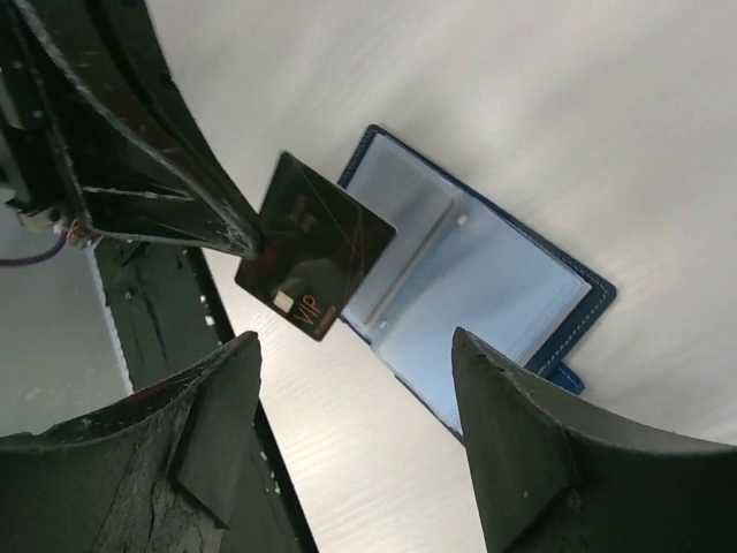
need distance the card holder at x=484, y=277 to the spot at pixel x=714, y=36
Tell me briefly.
Around 0.132 metres.
Is the card holder at x=484, y=277 nearer than 0.3 metres to the camera or not? (yes/no)
Yes.
Estimate how far from the lens the spot at pixel x=676, y=158 is. Tell me briefly.
The spot at pixel x=676, y=158 sits about 0.182 metres away.
